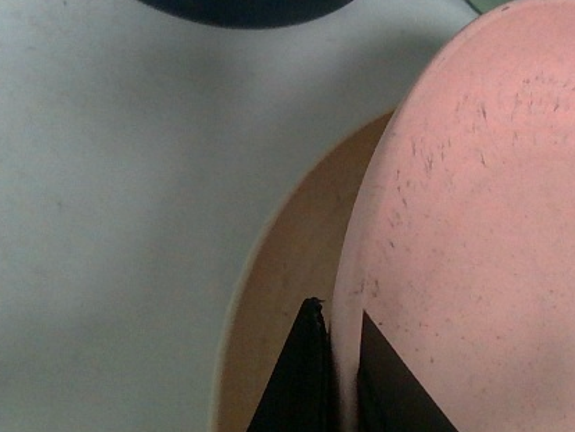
what is distance of the point at (40,327) to the camera
(Unit: cm)
15.0
Find a pink plate. Give the pixel, then the depth in cm. Not visible? Then just say can't see it.
(547,307), 14.8 cm
